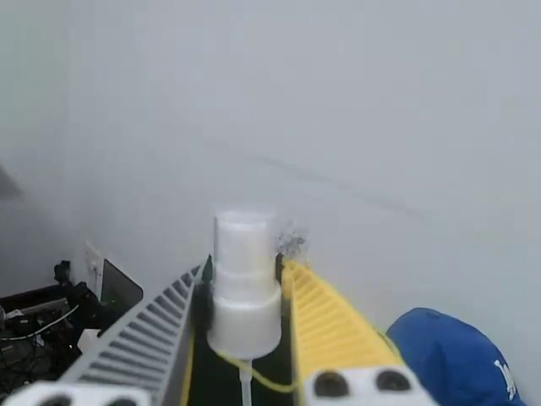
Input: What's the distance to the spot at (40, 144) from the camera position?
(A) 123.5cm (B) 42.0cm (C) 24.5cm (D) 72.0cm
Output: A
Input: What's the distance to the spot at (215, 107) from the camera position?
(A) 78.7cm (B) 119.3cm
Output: A
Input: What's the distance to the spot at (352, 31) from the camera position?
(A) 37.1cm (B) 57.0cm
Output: B
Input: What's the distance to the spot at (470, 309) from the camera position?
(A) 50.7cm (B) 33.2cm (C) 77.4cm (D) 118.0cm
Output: A
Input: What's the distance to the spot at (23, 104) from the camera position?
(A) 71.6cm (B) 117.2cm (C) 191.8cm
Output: B
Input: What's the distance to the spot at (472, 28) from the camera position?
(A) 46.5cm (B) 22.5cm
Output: A
